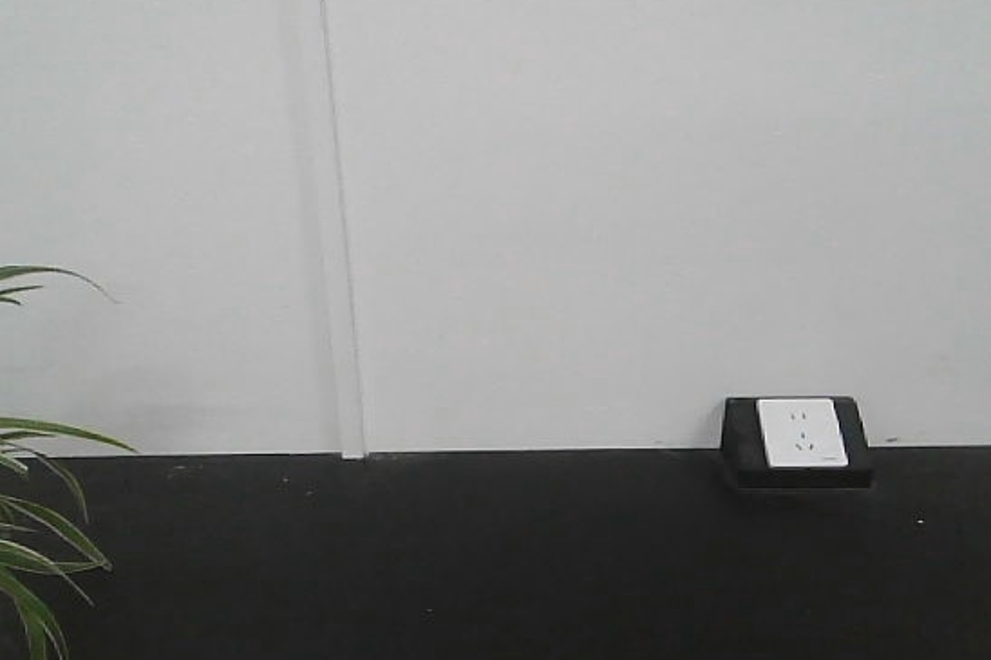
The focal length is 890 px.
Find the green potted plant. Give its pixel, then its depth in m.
(18, 543), 0.656 m
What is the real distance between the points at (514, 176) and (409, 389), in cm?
27.1
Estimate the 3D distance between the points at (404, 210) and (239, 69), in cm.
20.8
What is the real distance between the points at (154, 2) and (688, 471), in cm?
73.1
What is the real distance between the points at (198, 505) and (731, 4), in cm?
74.8
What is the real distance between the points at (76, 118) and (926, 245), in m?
0.90
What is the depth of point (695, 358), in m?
1.00
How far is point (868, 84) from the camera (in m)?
0.89
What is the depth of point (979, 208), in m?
0.94
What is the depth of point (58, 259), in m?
0.95
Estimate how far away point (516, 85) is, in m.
0.88
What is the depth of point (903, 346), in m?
1.02
